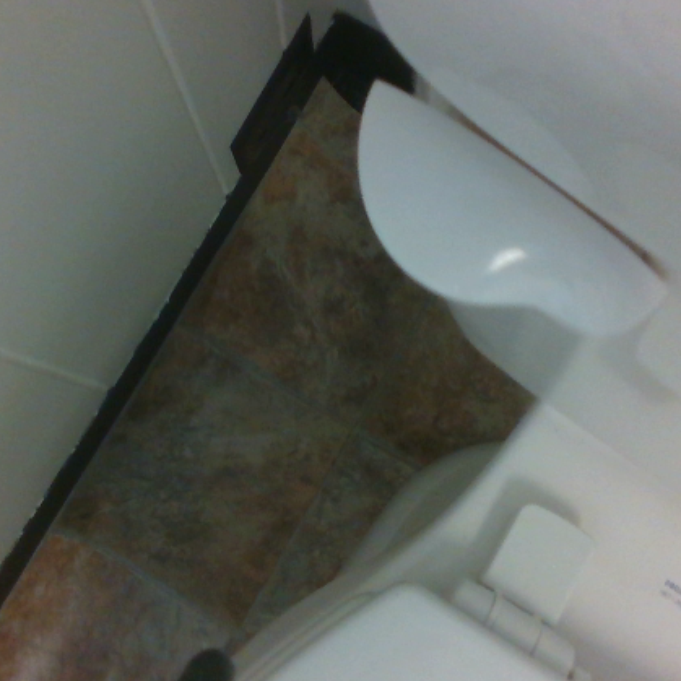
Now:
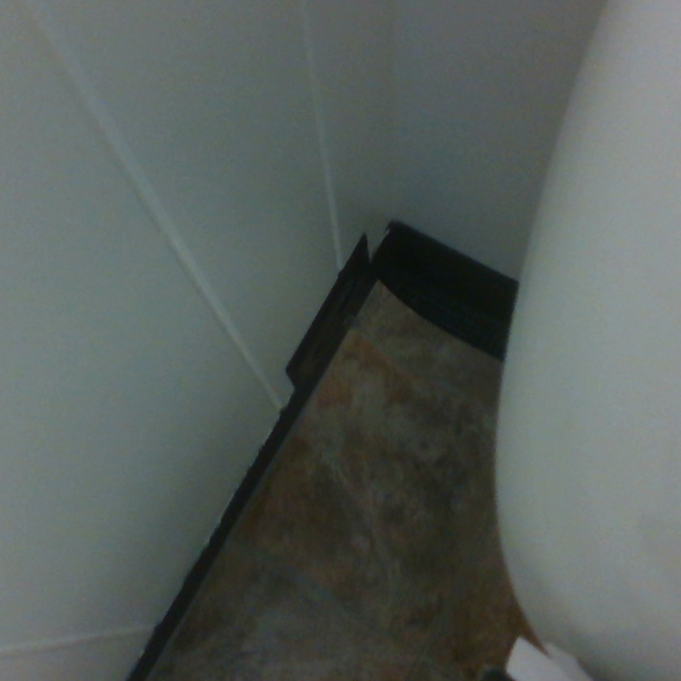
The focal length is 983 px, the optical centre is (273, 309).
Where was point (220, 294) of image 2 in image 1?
[162, 21]
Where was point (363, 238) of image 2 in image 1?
[307, 18]
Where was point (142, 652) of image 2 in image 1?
[96, 415]
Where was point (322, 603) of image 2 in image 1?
[265, 384]
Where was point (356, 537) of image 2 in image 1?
[298, 324]
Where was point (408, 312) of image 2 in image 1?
[353, 115]
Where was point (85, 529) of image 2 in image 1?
[37, 238]
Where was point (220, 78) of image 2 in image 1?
out of view
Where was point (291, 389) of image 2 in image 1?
[237, 174]
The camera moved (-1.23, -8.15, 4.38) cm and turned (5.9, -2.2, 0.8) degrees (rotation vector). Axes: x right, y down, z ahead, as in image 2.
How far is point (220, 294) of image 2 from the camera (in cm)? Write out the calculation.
Match in image 1: (162, 21)
Lens distortion: small
Without the rotation = (162, 21) rotated by (-5.9, 2.2, -0.8) degrees = (199, 130)
Disparity in y = 130 − 294 = -164 px
Pixels from centre = 130 − 309 = -179 px
Depth = (focal length × move down − pixels from centre × move ahead) ÷ disparity = (983 × (-8.15) − (-179) × 4.38) ÷ (-164) = (-8011.45 − (-784.02)) ÷ (-164) = -7227.43 ÷ (-164) = 44.1 cm
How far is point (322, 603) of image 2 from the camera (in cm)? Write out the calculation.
Match in image 1: (265, 384)
Lens distortion: small
Without the rotation = (265, 384) rotated by (-5.9, 2.2, -0.8) degrees = (305, 487)
Disparity in y = 487 − 603 = -116 px
Pixels from centre = 487 − 309 = 178 px
Depth = (focal length × move down − pixels from centre × move ahead) ÷ disparity = (983 × (-8.15) − 178 × 4.38) ÷ (-116) = (-8011.45 − 779.64) ÷ (-116) = -8791.09 ÷ (-116) = 75.8 cm
